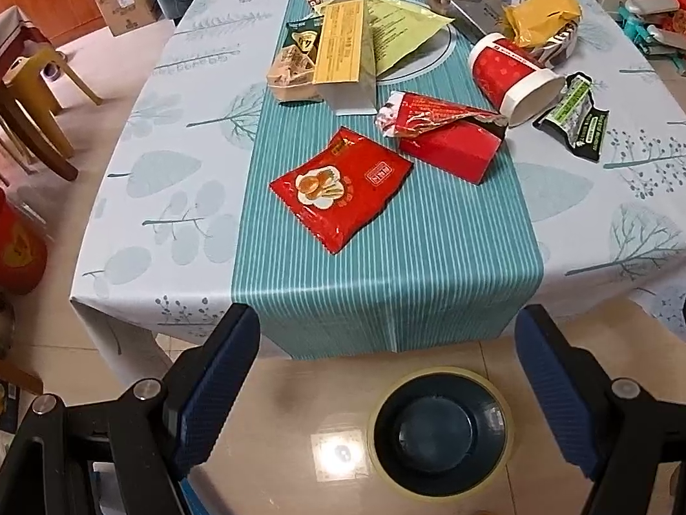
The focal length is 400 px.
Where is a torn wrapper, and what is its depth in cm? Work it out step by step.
Location: (421, 113)
Edge pixels: (377, 114), (500, 114)
Size in the image = 500 - 377 = 123 px
Actual size ≈ 11.4 cm
Distance = focal length × actual size / size in the image = 400 × 11.4 / 123 = 37.1 cm
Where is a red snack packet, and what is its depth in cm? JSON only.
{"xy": [340, 188], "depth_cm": 35.5}
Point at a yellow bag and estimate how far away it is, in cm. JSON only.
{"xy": [542, 15], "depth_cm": 43.6}
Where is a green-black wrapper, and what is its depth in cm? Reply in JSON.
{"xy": [577, 119], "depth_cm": 39.4}
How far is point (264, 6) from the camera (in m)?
0.610
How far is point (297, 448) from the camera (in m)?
0.878
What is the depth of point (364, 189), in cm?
35.7
